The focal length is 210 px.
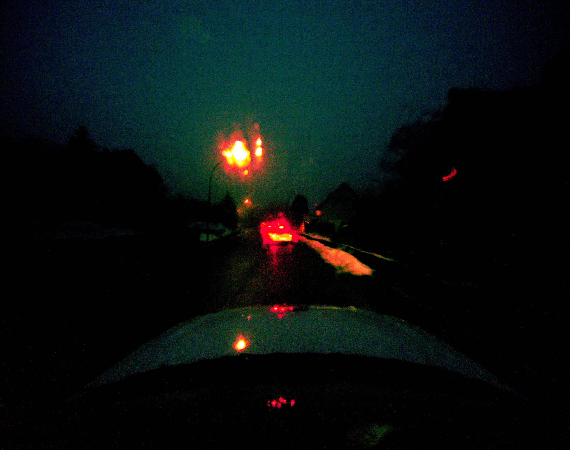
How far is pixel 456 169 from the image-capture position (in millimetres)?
11961

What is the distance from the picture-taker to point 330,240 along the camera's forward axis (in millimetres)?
18136

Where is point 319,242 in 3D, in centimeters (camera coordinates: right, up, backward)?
(203, -124, -1404)

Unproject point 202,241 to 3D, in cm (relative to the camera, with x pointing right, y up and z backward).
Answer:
(-728, -145, -1793)

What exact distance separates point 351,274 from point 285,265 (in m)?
2.52

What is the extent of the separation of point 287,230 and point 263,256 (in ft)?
20.8

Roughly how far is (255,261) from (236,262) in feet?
2.63

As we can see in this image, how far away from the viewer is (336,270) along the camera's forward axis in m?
7.13

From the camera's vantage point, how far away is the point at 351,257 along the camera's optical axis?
24.4ft

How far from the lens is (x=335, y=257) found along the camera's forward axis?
336 inches

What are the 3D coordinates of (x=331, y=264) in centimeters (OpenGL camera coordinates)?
(161, -151, -802)

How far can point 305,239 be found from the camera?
63.6 feet

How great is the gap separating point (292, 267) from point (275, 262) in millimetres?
1537

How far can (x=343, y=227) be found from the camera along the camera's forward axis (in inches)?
590

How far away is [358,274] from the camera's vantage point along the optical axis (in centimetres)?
650

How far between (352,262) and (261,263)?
354 cm

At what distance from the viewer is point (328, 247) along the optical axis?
11.4 metres
